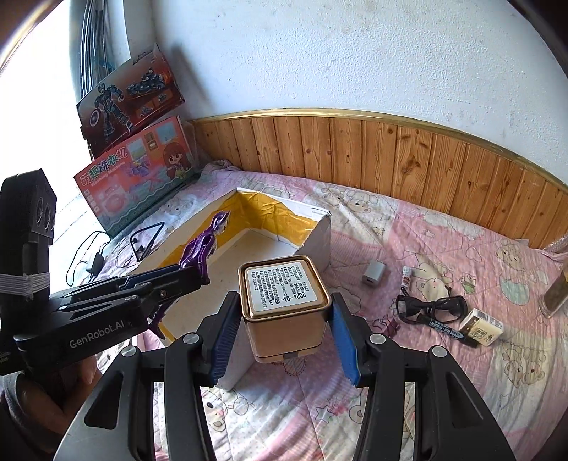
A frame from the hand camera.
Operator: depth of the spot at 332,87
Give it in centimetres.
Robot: The depth is 44.7 cm.
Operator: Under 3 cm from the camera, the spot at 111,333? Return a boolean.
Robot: false
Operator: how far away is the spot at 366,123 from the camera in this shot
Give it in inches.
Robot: Depth: 18.2 in.
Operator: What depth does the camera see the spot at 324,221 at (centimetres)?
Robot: Somewhere near 33.6 cm.
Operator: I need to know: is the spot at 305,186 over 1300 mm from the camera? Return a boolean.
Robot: false
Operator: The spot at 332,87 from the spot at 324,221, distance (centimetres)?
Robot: The distance is about 38.2 cm.
